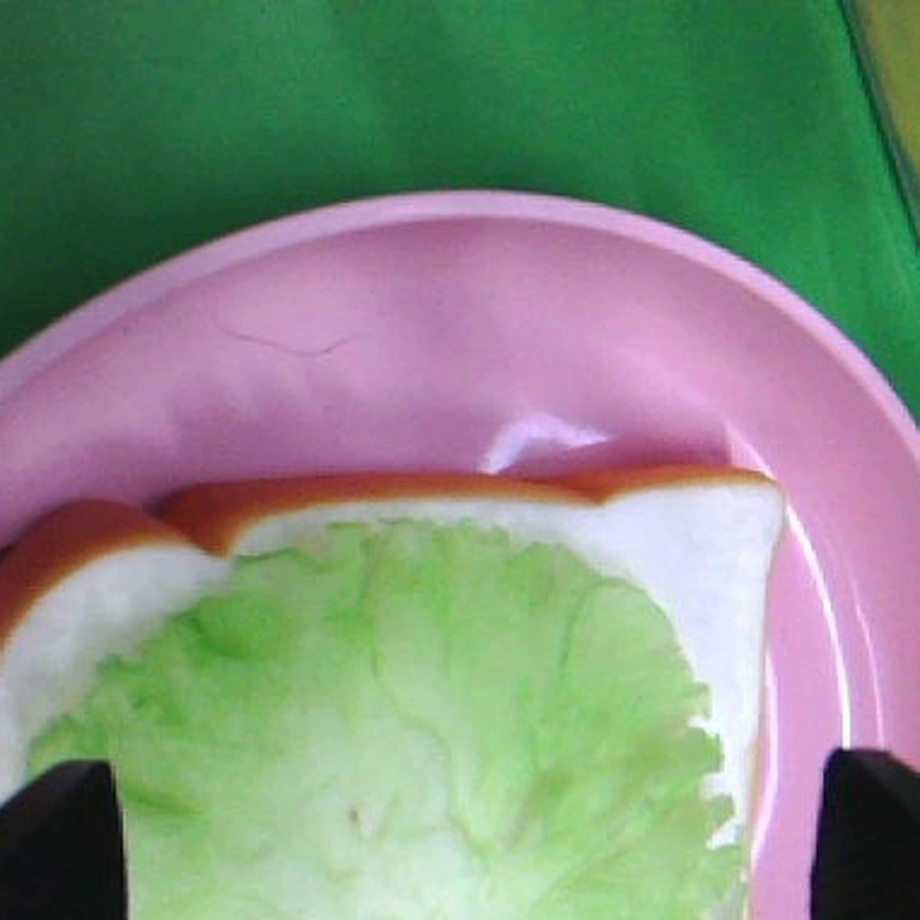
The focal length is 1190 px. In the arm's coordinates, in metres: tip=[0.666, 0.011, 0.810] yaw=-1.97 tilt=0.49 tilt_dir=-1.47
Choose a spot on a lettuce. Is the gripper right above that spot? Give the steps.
Lettuce: pixel (414, 759)
Where the gripper would land: (306, 709)
Error right in the picture ≈ 0.016 m
Error up in the picture ≈ -0.009 m
Picture right, in the arm's axes = (cos(yaw), sin(yaw)) = (cos(-1.97), sin(-1.97)) = (-0.389, -0.921)
Picture up, in the arm's axes = (-sin(yaw), cos(yaw)) = (0.921, -0.389)
Move = error right * picture right + error up * picture up = 0.016 * (-0.389, -0.921) + (-0.009) * (0.921, -0.389) = (-0.015, -0.011) m
Goal = tip + move = (0.666, 0.011) + (-0.015, -0.011) = (0.651, 0.000) m
Length of the move = sqrt((-0.015)^2 + (-0.011)^2) = 0.019 m
Lined up (within 0.02 m)? 0.019 < 0.02, so yes
